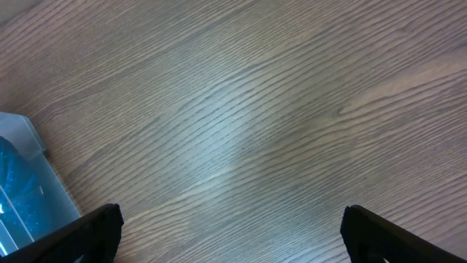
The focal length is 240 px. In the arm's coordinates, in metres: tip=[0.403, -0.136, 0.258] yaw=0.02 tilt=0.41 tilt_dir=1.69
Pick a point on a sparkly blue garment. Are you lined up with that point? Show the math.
Sparkly blue garment: pixel (20, 185)
Where the gripper would land: (239, 149)
Error right in the image: about -0.294 m
Error up in the image: about -0.047 m
Image right, in the arm's axes = (cos(yaw), sin(yaw)) = (cos(0.02), sin(0.02)) = (1.000, 0.020)
Image up, in the arm's axes = (-sin(yaw), cos(yaw)) = (-0.020, 1.000)
Move = error right * image right + error up * image up = -0.294 * (1.000, 0.020) + (-0.047) * (-0.020, 1.000) = (-0.293, -0.053) m
Goal = tip + move = (0.403, -0.136) + (-0.293, -0.053) = (0.110, -0.189) m
Distance to move = sqrt((-0.293)^2 + (-0.053)^2) = 0.298 m
Lined up (within 0.02 m)? 0.298 >= 0.02, so no
